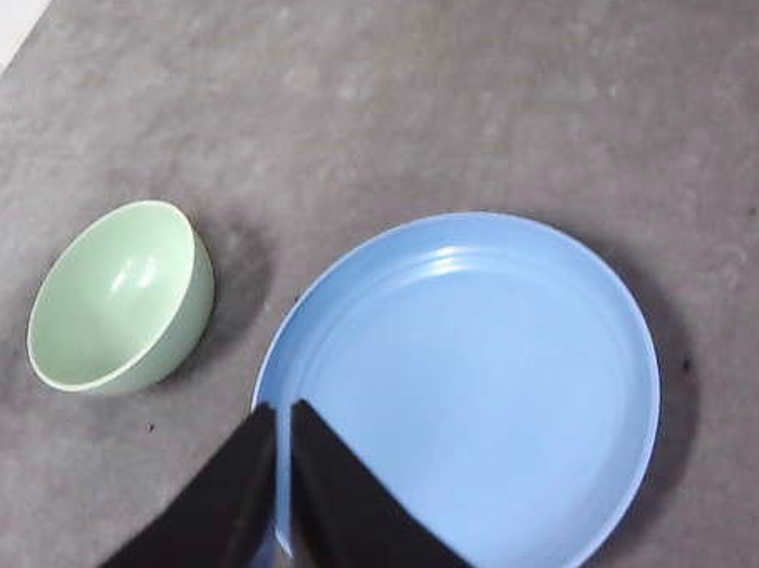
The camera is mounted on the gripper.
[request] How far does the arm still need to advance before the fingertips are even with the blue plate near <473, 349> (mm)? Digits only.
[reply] 230
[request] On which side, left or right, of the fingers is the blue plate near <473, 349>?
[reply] right
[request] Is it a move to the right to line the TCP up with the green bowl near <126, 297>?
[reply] No.
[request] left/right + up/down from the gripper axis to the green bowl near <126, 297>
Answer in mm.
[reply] left by 112 and down by 163
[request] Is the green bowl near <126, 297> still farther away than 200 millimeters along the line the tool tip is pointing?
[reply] Yes.
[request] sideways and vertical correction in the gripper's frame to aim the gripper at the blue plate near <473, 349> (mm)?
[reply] right by 97 and down by 114
